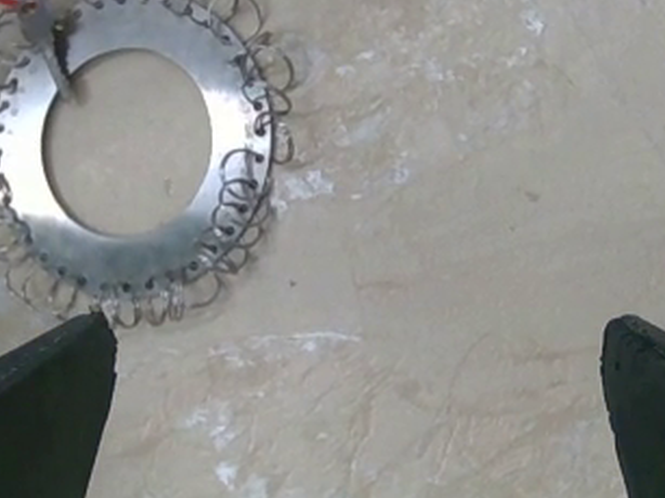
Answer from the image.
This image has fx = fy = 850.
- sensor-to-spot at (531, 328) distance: 34 centimetres
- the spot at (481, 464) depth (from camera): 34 centimetres
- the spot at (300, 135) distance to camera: 37 centimetres
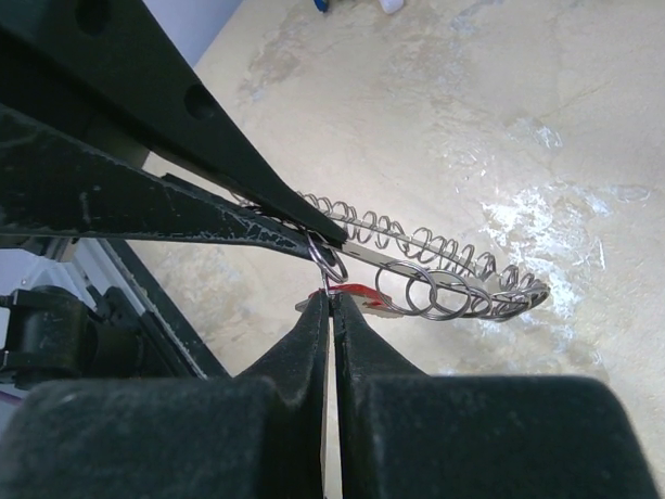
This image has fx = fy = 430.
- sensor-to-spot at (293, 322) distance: 41 centimetres
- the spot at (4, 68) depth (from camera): 7 centimetres
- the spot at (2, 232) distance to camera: 8 centimetres
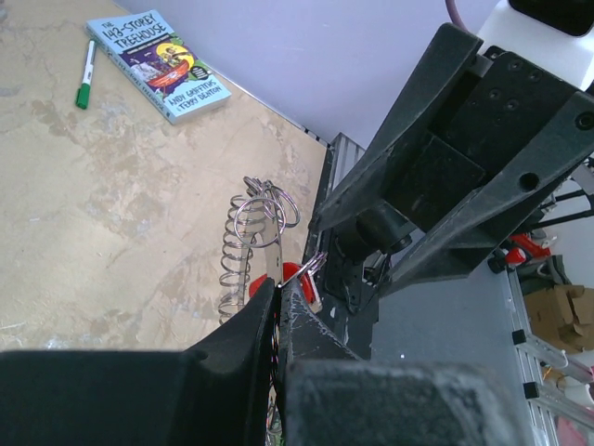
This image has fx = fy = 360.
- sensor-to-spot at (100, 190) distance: 44 centimetres
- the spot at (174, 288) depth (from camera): 43 centimetres
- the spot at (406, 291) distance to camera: 66 centimetres
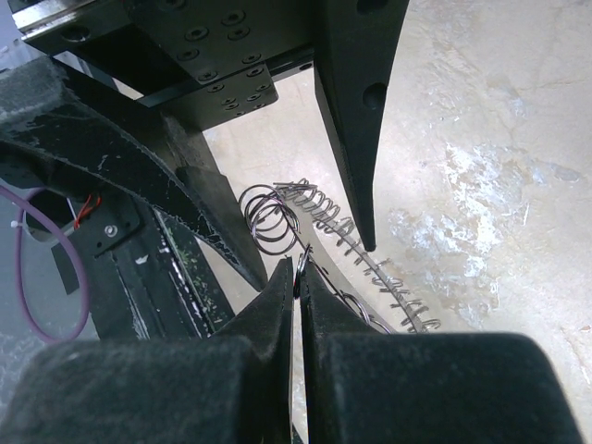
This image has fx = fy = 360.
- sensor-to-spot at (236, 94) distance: 14 centimetres
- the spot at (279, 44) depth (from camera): 11 centimetres
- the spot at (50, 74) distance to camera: 8 centimetres
